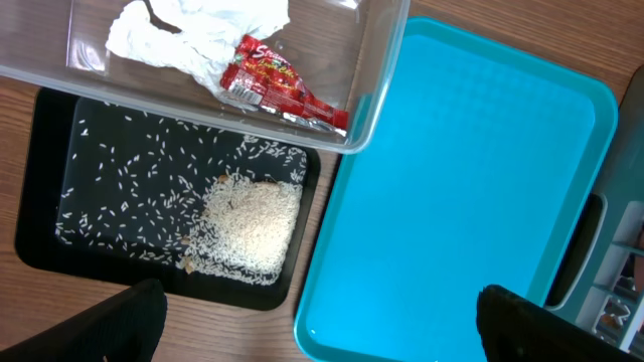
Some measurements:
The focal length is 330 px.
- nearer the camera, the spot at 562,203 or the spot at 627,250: the spot at 627,250
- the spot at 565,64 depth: 38.2 cm
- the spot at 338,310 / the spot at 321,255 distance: 7.5 cm
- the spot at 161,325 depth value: 9.5 cm
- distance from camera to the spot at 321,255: 38.1 cm
